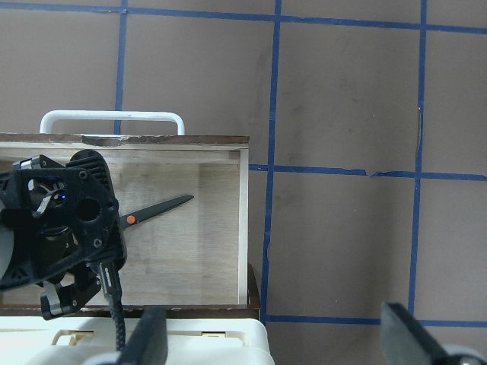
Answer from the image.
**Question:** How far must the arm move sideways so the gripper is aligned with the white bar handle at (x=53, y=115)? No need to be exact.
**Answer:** 0.24 meters to the left, more or less.

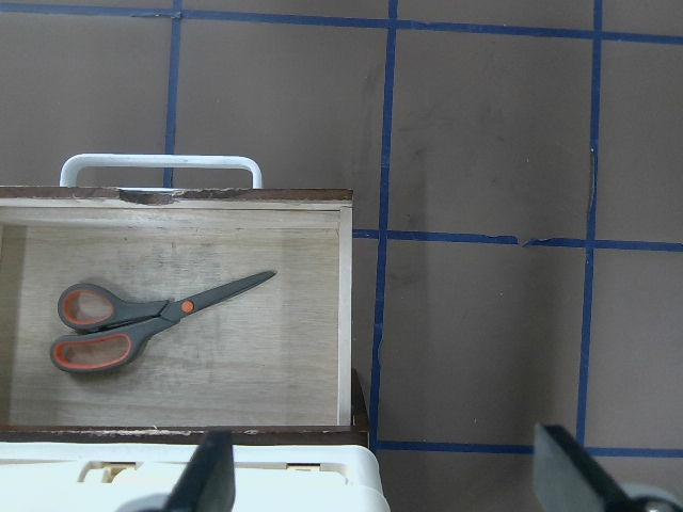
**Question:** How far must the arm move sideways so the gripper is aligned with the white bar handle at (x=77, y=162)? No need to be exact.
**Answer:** 0.24 meters to the left, more or less.

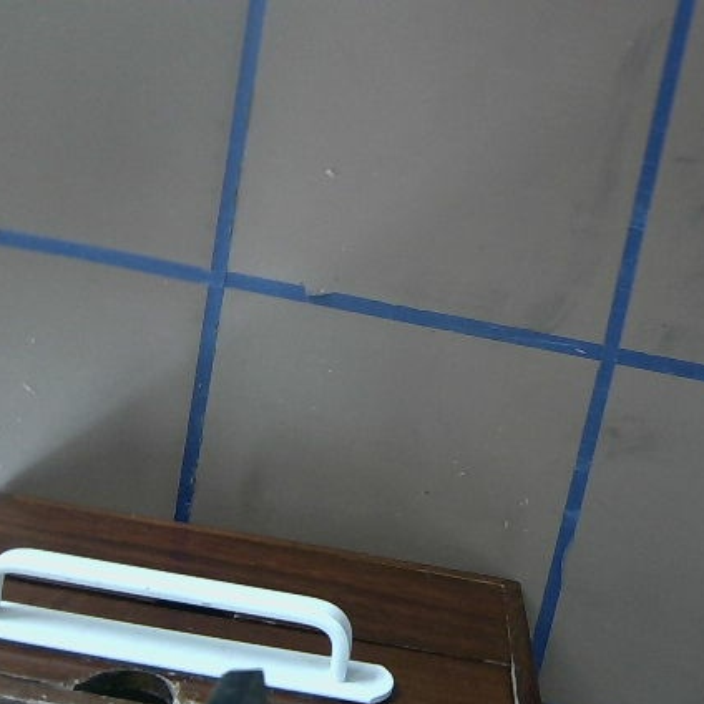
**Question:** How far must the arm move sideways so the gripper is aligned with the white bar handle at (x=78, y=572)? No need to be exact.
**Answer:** 0.17 meters to the left, more or less.

